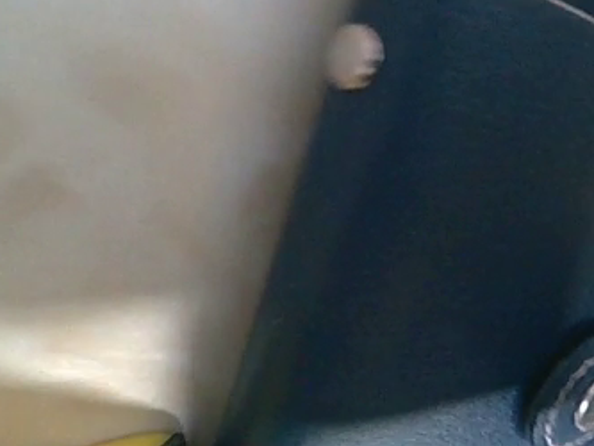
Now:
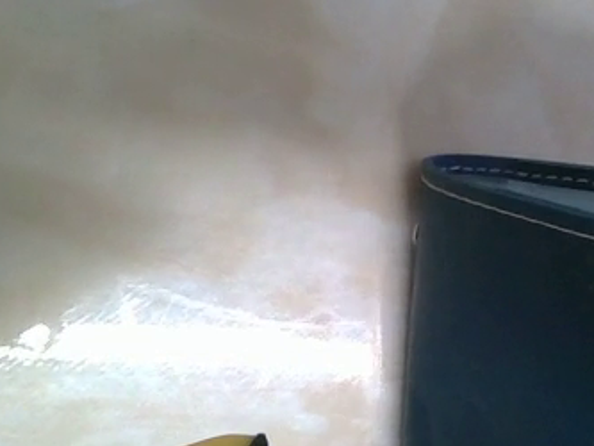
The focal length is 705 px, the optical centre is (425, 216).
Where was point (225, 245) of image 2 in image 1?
out of view
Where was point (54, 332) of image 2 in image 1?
out of view
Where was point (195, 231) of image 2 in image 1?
out of view
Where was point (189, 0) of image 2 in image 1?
out of view
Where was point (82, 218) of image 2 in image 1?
out of view
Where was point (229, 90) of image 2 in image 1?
out of view
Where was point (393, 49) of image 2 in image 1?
out of view
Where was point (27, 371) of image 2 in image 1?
out of view
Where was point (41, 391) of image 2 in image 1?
out of view
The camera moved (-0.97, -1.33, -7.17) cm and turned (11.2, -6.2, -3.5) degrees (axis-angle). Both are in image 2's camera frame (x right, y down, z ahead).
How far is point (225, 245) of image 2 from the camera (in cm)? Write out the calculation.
In image 1: out of view, so can't triangulate
Estimated depth ≈ 12.9 cm
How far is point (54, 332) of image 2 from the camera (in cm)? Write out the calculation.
In image 1: out of view, so can't triangulate
Estimated depth ≈ 11.9 cm
